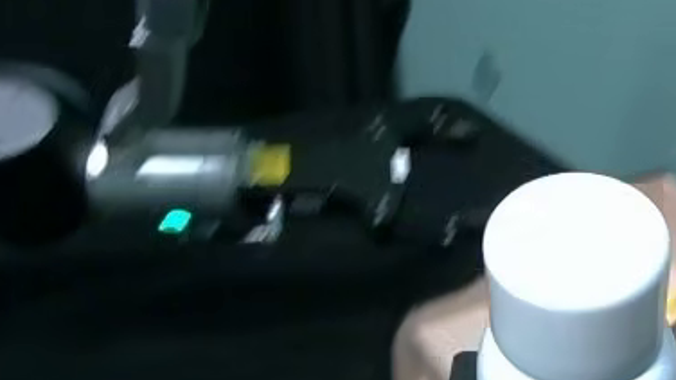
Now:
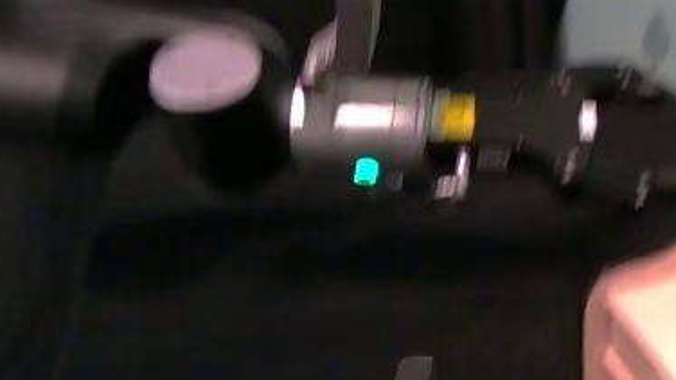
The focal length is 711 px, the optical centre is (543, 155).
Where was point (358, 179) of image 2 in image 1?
[164, 227]
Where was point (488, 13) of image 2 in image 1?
[320, 46]
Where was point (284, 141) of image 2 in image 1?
[81, 193]
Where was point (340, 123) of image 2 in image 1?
[143, 174]
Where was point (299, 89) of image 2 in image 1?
[99, 142]
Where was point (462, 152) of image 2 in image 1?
[277, 198]
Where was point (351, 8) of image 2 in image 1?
[153, 64]
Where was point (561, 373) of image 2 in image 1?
out of view
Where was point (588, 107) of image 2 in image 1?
[401, 153]
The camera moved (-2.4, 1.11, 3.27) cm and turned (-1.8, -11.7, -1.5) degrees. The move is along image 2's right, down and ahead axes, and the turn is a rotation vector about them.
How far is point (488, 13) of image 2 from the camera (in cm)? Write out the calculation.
In image 1: (320, 46)
Lens distortion: small
Without the rotation = (320, 46) rotated by (1.8, 11.7, 1.5) degrees = (474, 24)
Parallax in x = 474 - 488 = -14 px
Pixels from centre = 474 - 543 = -69 px
Depth = (focal length · move right - pixels from centre · move ahead) / parallax = (711 · (-2.4) - (-69) · 3.27) / (-14) = (-1706.4 - (-225.63)) / (-14) = -1480.77 / (-14) = 105.8 cm
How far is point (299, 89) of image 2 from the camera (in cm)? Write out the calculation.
In image 1: (99, 142)
Lens distortion: small
Without the rotation = (99, 142) rotated by (1.8, 11.7, 1.5) degrees = (281, 113)
Parallax in y = 113 - 89 = 24 px
Pixels from centre = 113 - 155 = -42 px
Depth = (focal length · move down - pixels from centre · move ahead) / parallax = (711 · 1.11 - (-42) · 3.27) / 24 = (789.21 - (-137.34)) / 24 = 926.55 / 24 = 38.6 cm
